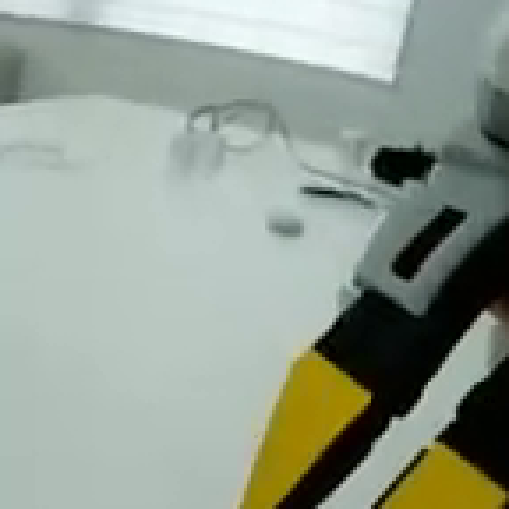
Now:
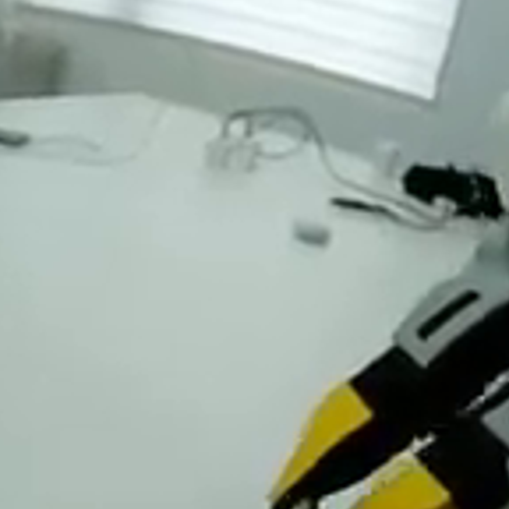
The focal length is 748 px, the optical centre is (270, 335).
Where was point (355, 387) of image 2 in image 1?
moved
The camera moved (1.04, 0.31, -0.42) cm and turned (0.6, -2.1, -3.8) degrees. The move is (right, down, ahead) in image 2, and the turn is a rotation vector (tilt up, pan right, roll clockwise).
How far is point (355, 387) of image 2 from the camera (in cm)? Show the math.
In image 1: it moved, so can't triangulate
Depth by eye ≈ 26.0 cm
